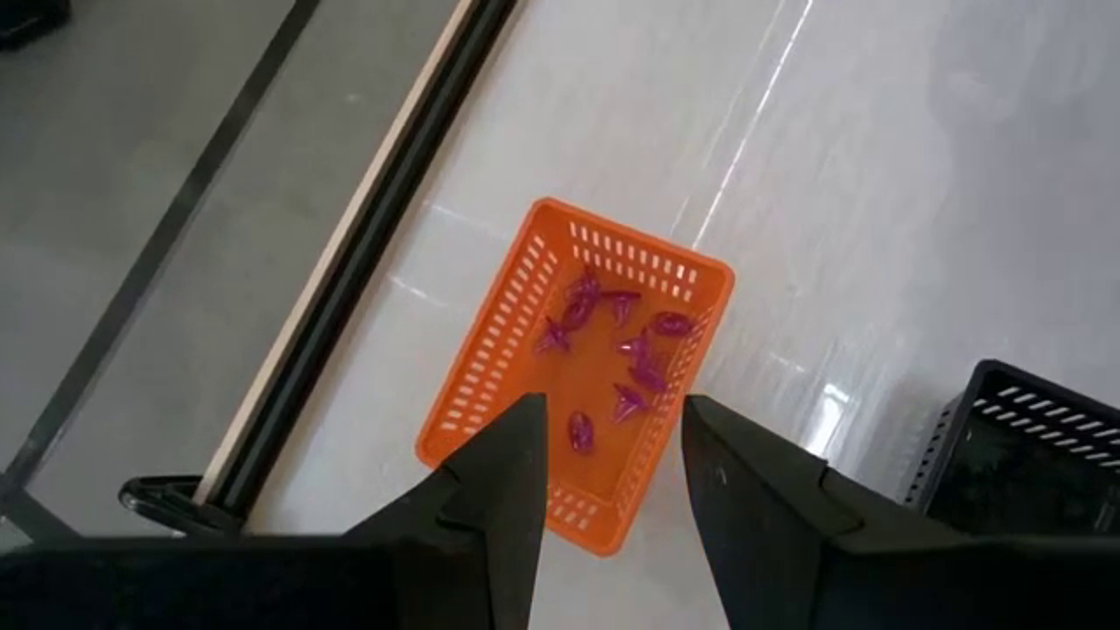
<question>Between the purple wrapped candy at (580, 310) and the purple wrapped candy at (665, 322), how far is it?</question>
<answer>Approximately 5.2 centimetres</answer>
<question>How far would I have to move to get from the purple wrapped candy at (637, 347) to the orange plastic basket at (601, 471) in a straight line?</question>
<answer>Approximately 7.4 centimetres</answer>
